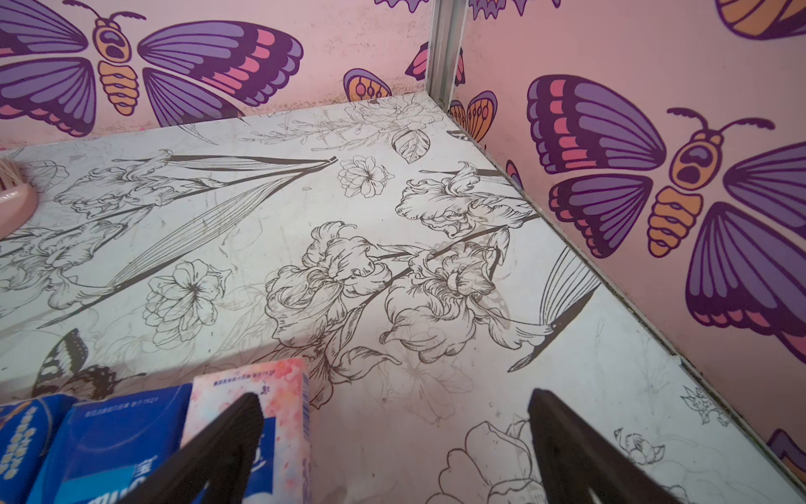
To be level with the pink-white packet seen at 283,383, the gripper must still advance thirty-four millimetres.
Seen from the wrist camera, the pink-white packet seen at 283,383 is offset from the fingertips by fifty-six millimetres to the left.
